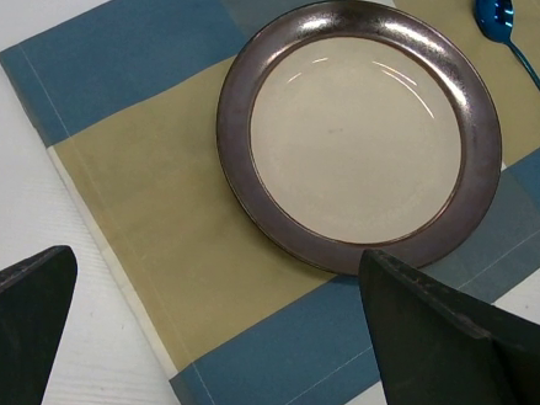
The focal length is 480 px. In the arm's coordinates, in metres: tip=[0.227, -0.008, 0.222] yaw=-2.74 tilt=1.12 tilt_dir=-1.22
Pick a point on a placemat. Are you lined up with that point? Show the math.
Placemat: pixel (257, 335)
Going straight down, the gripper lands at: (200, 291)
Gap right in the image: about 0.042 m
Gap up in the image: about -0.031 m
Image right, in the arm's axes = (cos(yaw), sin(yaw)) = (cos(-2.74), sin(-2.74)) = (-0.920, -0.391)
Image up, in the arm's axes = (-sin(yaw), cos(yaw)) = (0.391, -0.920)
Move = gap right * image right + gap up * image up = 0.042 * (-0.920, -0.391) + (-0.031) * (0.391, -0.920) = (-0.051, 0.012) m
Target = tip + move = (0.227, -0.008) + (-0.051, 0.012) = (0.176, 0.004) m
Distance to move = sqrt((-0.051)^2 + 0.012^2) = 0.052 m
Lined up (within 0.02 m)? 0.052 >= 0.02, so no
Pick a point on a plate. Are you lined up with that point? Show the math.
Plate: pixel (361, 142)
Going straight down, the gripper lands at: (200, 291)
Gap right in the image: about 0.125 m
Gap up in the image: about 0.118 m
Image right, in the arm's axes = (cos(yaw), sin(yaw)) = (cos(-2.74), sin(-2.74)) = (-0.920, -0.391)
Image up, in the arm's axes = (-sin(yaw), cos(yaw)) = (0.391, -0.920)
Move = gap right * image right + gap up * image up = 0.125 * (-0.920, -0.391) + 0.118 * (0.391, -0.920) = (-0.069, -0.157) m
Target = tip + move = (0.227, -0.008) + (-0.069, -0.157) = (0.158, -0.165) m
Distance to move = sqrt((-0.069)^2 + (-0.157)^2) = 0.171 m
Lined up (within 0.02 m)? 0.171 >= 0.02, so no
